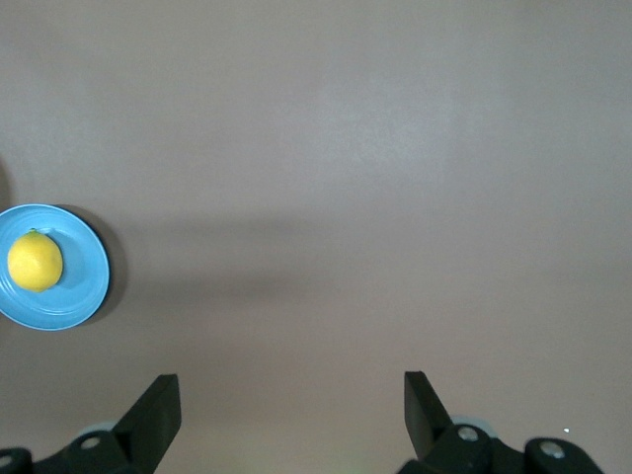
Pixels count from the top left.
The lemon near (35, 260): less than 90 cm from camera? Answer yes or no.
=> Yes
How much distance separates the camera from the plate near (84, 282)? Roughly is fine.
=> ~59 cm
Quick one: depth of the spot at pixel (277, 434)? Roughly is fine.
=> ~65 cm
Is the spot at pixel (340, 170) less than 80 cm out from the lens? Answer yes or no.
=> Yes
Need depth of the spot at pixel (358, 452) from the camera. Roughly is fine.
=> ~65 cm
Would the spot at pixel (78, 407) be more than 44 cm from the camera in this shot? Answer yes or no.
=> Yes
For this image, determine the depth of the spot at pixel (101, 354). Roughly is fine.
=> ~62 cm
